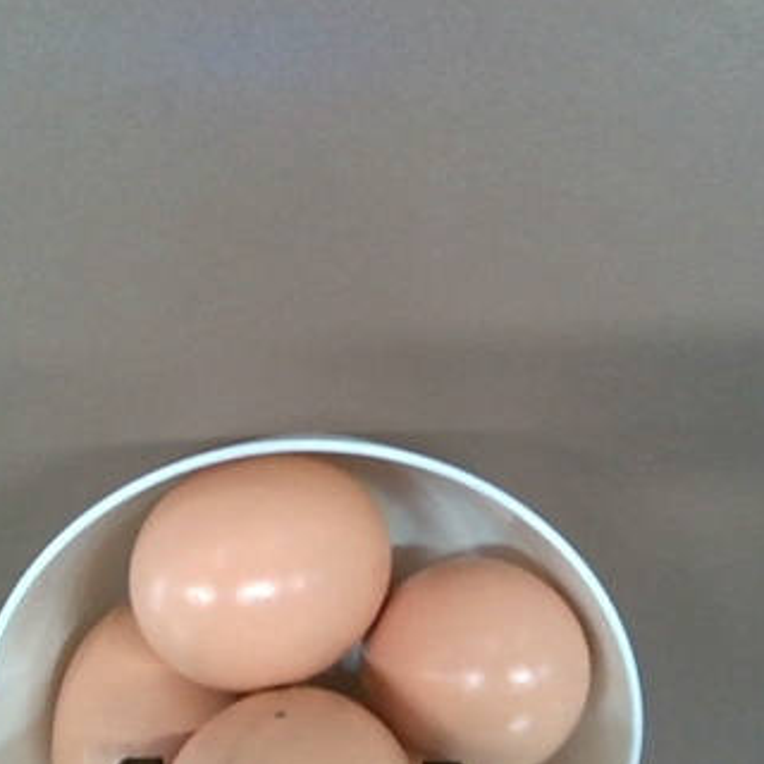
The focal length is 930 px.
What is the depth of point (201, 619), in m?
0.148
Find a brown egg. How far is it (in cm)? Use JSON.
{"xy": [476, 662], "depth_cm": 15.8}
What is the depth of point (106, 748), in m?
0.164
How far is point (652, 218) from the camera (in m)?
0.180
